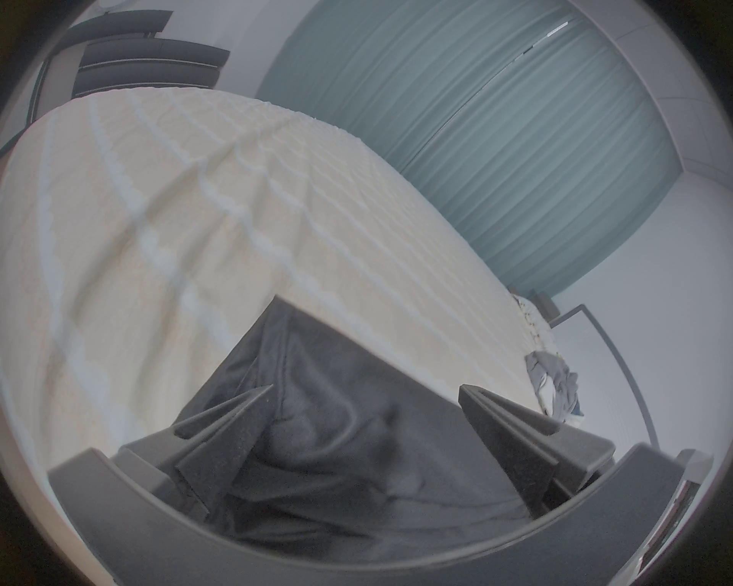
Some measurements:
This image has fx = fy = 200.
[request] The spot at pixel 326,387 vs the spot at pixel 414,220: is the first one farther from the camera? (yes/no)
[reply] No
[request] Find the distance between the spot at pixel 320,309 and the spot at pixel 326,387. (in metres)
[reply] Approximately 0.060 meters
[request] What's the as-the-crow-flies distance from the spot at pixel 414,220 to the spot at pixel 230,287, in metres?
[reply] Approximately 0.499 meters
[request] depth from camera for the spot at pixel 230,287
(in metres)
[reply] Approximately 0.115 meters
[request] How far is the spot at pixel 352,261 from where the picture was taken, in metres?
[reply] Approximately 0.219 meters
[request] hey which is further back, the spot at pixel 496,177 or the spot at pixel 320,309
[reply] The spot at pixel 496,177
[request] Judging from the image, how far is the spot at pixel 352,261 from the spot at pixel 496,177, in metres?
[reply] Approximately 1.559 meters
[request] For this image, is the spot at pixel 388,363 less than 0.3 meters away from the camera? (yes/no)
[reply] Yes
